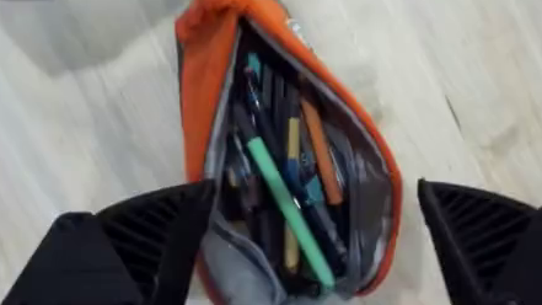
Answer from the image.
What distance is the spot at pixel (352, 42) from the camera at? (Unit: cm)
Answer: 34.6 centimetres
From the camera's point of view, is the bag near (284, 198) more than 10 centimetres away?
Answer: yep
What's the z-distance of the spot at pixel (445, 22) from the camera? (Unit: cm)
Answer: 35.0 centimetres
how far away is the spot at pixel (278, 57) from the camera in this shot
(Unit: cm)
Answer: 30.2 centimetres
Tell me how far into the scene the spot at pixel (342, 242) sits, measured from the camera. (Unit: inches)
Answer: 12.3 inches
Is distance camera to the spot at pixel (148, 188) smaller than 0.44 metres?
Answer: yep
